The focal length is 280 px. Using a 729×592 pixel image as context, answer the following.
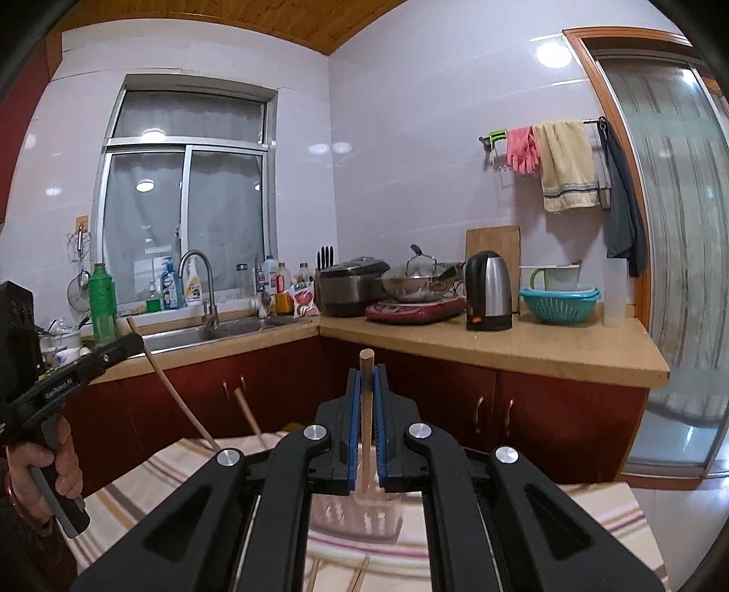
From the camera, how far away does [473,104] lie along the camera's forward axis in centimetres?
100.0

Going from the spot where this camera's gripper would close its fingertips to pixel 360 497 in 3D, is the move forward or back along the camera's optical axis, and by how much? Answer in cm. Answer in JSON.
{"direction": "forward", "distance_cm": 16.1}

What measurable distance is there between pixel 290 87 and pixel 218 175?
0.841 metres

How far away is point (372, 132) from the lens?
1.482 m

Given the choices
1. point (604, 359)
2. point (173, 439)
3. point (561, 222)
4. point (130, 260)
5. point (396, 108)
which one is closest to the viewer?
point (604, 359)

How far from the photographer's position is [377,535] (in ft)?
0.979

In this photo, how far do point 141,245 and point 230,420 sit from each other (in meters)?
1.075

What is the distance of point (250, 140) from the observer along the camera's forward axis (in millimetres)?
1534

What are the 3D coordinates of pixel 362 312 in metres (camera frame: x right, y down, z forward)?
(-0.020, 0.026, 1.182)

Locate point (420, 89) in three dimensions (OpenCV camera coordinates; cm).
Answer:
(29.3, -119.9, 117.9)

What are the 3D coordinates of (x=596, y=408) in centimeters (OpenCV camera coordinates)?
(48.3, 21.5, 41.0)

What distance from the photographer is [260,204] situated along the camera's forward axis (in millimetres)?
1622

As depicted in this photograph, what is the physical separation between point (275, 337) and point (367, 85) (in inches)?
66.30

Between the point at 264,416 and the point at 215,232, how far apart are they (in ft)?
3.640

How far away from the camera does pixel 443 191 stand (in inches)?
48.43

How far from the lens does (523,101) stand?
32.51 inches

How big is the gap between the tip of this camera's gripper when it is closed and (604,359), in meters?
0.572

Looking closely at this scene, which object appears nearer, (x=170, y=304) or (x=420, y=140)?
(x=170, y=304)

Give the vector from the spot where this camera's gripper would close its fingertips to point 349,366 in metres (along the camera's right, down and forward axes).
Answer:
(-0.066, 0.181, 0.870)

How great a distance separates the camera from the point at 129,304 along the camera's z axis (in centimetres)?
105.7

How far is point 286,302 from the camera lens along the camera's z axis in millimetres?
1373

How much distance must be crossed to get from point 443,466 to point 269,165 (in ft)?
6.150

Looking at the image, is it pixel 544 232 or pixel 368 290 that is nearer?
pixel 544 232

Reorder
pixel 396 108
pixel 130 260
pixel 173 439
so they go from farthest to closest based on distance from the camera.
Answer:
pixel 396 108, pixel 130 260, pixel 173 439

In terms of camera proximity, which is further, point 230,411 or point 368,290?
point 368,290

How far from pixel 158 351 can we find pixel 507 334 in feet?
3.530

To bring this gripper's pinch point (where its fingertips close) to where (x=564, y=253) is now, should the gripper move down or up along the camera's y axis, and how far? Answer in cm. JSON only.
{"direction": "up", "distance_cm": 24.0}
